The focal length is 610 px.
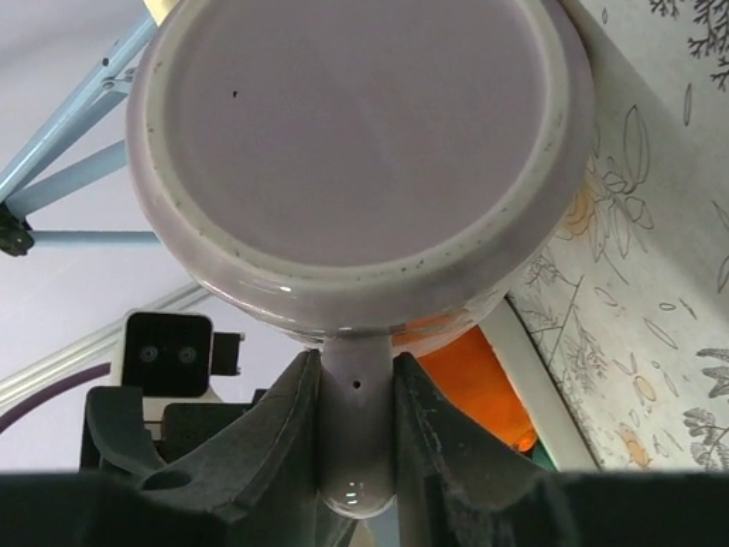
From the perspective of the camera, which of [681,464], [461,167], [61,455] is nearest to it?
[461,167]

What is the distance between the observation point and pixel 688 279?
143 millimetres

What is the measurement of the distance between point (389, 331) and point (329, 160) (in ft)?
0.124

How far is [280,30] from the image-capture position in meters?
0.140

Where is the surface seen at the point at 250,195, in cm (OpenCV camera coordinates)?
(-2.4, -1.6, 12.8)

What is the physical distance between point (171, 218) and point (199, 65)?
3.7 cm

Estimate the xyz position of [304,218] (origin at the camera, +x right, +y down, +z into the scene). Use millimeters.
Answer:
(-12, -11, 125)

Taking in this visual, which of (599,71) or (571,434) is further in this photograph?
(571,434)

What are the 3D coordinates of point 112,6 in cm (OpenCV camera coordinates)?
(-24.2, -25.6, 58.7)

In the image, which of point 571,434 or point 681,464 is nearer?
point 681,464

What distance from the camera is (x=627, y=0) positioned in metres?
0.116

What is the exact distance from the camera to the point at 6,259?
2.610 ft

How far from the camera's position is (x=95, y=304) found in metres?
0.968

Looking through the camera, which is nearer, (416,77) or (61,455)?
(416,77)

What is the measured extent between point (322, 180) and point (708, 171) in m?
0.076

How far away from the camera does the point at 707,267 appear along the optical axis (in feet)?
0.439

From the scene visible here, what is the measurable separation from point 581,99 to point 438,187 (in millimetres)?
34

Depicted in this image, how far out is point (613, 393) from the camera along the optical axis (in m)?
0.225

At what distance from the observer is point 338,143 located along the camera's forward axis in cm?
13.0

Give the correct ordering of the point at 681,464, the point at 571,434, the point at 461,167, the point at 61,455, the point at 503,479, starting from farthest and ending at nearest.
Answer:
the point at 61,455
the point at 571,434
the point at 681,464
the point at 461,167
the point at 503,479

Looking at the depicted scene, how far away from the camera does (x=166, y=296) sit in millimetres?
1038
